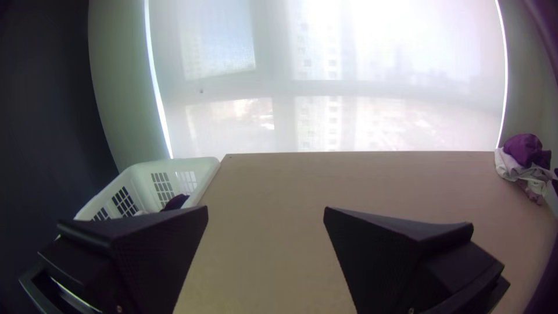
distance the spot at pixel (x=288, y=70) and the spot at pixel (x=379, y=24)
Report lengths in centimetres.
About 41.5cm, straight-line.
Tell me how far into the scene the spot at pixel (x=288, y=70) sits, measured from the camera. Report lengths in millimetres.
677mm or so.
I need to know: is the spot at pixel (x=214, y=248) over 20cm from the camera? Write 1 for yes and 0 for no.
1
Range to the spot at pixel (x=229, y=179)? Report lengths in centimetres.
Estimated at 50.1cm.
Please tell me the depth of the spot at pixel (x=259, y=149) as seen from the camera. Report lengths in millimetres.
Somewhere near 841mm.
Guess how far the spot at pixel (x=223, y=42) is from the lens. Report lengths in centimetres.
Its depth is about 65.4cm.
